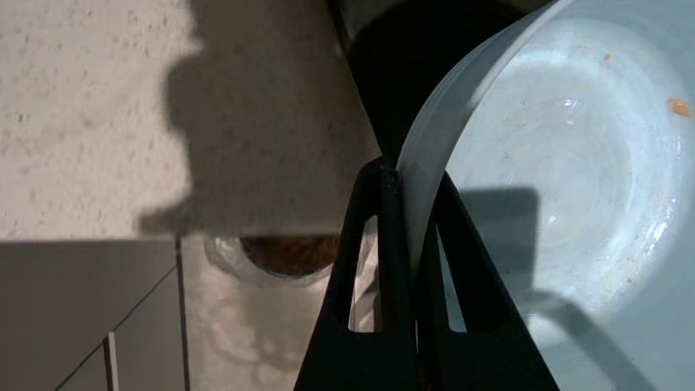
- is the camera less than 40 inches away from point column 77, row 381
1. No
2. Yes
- 2
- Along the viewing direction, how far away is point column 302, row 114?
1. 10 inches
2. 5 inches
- 1
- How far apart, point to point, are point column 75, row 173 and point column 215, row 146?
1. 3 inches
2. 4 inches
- 1
